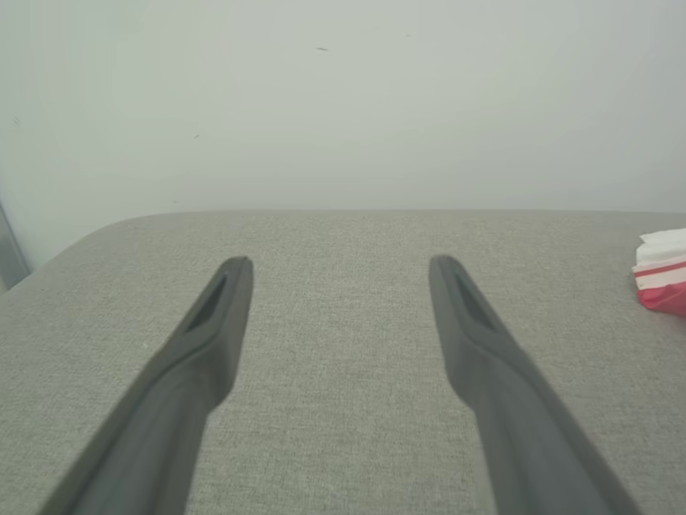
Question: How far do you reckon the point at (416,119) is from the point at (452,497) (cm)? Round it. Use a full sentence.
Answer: As the crow flies, the point at (416,119) to the point at (452,497) is 53cm.

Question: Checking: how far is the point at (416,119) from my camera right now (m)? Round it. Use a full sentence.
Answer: The camera is separated from the point at (416,119) by 0.64m.

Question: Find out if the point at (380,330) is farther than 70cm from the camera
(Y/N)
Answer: N

